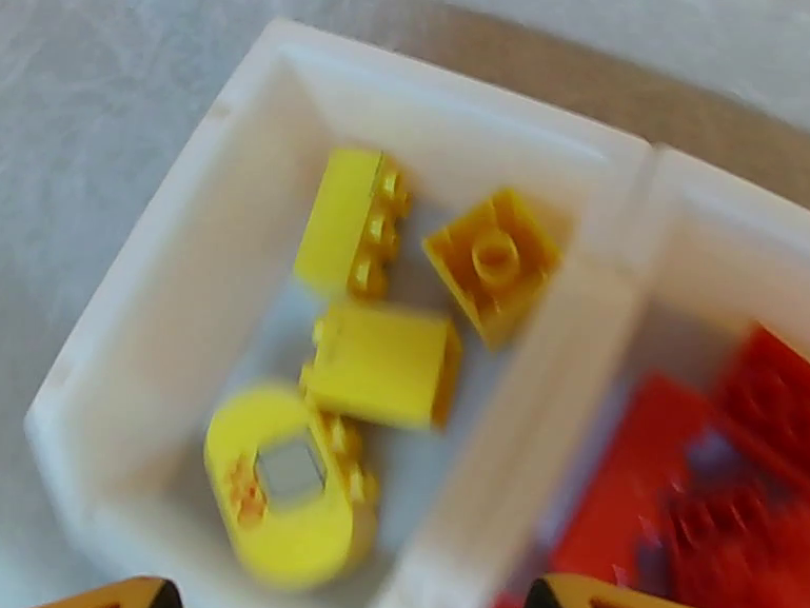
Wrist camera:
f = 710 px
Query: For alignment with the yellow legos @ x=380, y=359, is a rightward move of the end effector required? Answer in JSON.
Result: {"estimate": true}
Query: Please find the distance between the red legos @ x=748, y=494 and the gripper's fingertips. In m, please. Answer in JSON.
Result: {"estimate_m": 0.146}
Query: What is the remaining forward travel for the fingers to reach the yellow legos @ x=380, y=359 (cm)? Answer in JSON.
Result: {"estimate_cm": 11.2}
